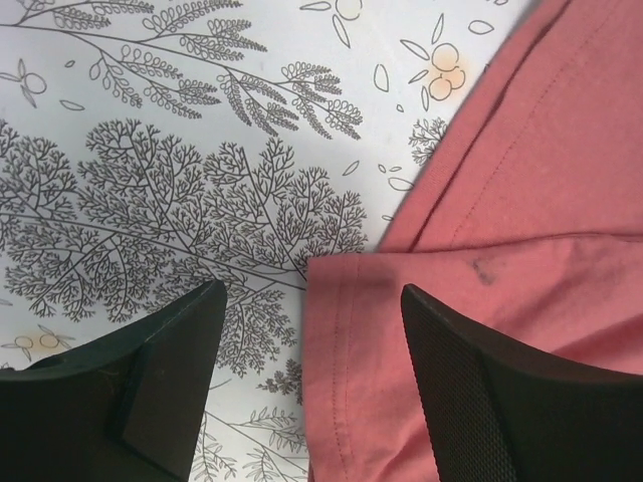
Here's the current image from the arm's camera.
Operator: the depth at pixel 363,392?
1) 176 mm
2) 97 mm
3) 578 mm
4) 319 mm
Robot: 1
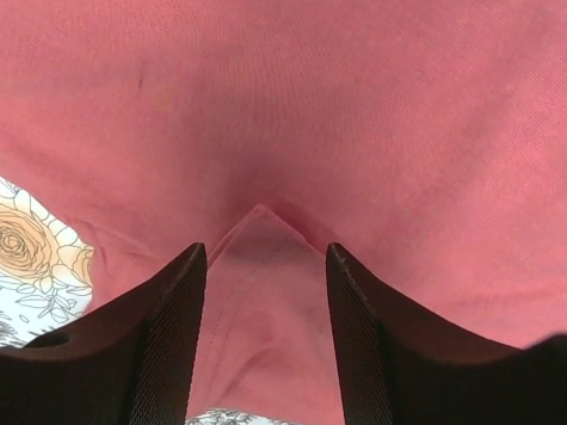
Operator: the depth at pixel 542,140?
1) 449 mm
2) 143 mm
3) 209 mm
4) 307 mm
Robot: 2
